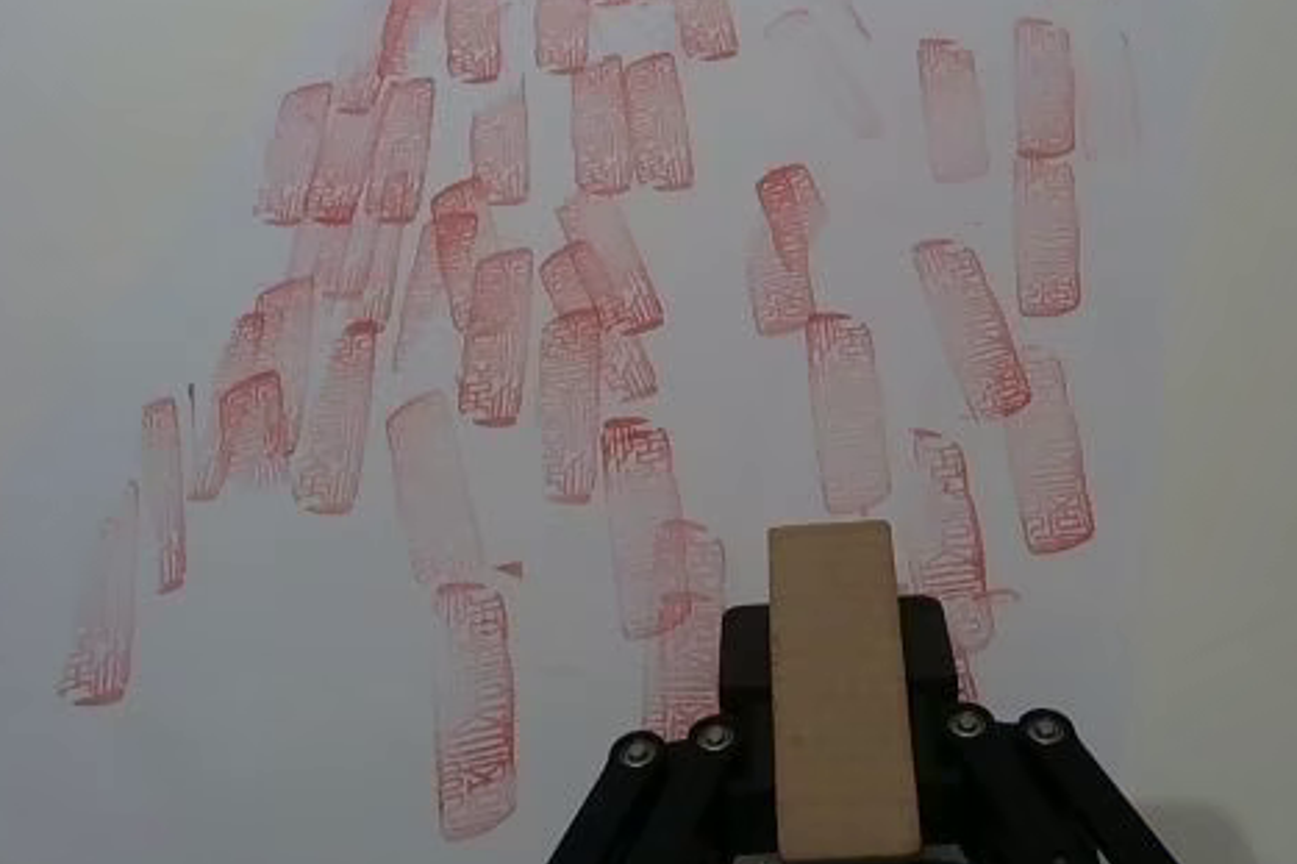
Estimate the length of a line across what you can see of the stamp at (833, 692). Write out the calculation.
True span ≈ 1.8 cm
Edge pixels: (773, 697), (906, 687)
Span in pixels = √((906 - 773)² + (697 - 687)²) = 133 px
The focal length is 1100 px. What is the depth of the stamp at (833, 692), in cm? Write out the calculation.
Depth = focal length × true span / span in pixels = 1100 × 1.8 / 133 = 14.9 cm
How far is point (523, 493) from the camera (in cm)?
18.5
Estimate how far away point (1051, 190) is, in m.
0.197
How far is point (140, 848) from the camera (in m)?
0.167
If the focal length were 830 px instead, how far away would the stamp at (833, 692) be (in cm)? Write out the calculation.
Depth = focal length × true span / span in pixels = 830 × 1.8 / 133 = 11.2 cm
